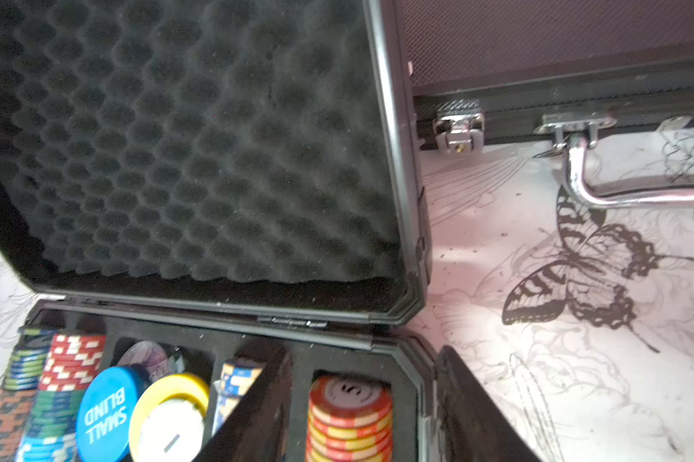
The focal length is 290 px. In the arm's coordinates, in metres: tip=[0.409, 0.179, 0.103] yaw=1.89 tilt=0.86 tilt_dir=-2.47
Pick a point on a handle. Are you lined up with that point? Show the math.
Handle: pixel (671, 199)
Going straight down, the gripper lands at: (397, 349)
Error right in the image ≈ 0.130 m
Error up in the image ≈ 0.065 m
Image right, in the arm's axes = (cos(yaw), sin(yaw)) = (cos(1.89), sin(1.89)) = (-0.314, 0.949)
Image up, in the arm's axes = (-sin(yaw), cos(yaw)) = (-0.949, -0.314)
Move = error right × image right + error up × image up = 0.130 × (-0.314, 0.949) + 0.065 × (-0.949, -0.314) = (-0.103, 0.103) m
Target = tip + move = (0.409, 0.179) + (-0.103, 0.103) = (0.306, 0.282) m
Distance to move = √((-0.103)² + 0.103²) = 0.146 m
Lined up (within 0.02 m)? 0.146 ≥ 0.02, so no
